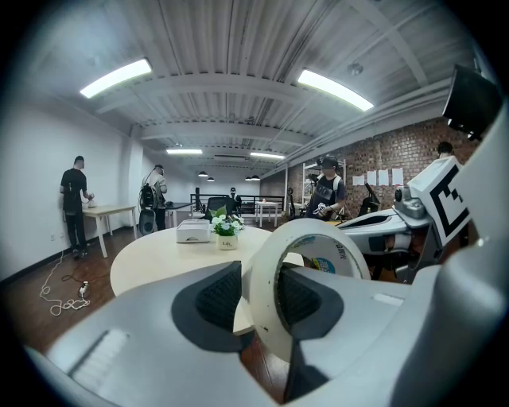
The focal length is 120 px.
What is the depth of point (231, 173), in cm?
540.6
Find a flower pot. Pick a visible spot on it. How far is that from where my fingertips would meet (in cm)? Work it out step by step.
Where the fingertips would meet: pixel (262, 257), depth ≈ 11.0 cm
Flower pot: pixel (225, 242), depth ≈ 59.0 cm
Ahead = object depth - fingertip depth = 59.0 - 11.0 = 48.0 cm
Right of the fingertips ≈ -15.8 cm
Down from the fingertips ≈ 15.3 cm
Distance = √(ahead² + right² + down²) = √(48.0² + (-15.8)² + 15.3²) = 52.8 cm
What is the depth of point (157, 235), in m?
0.664
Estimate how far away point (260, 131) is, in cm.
306.1
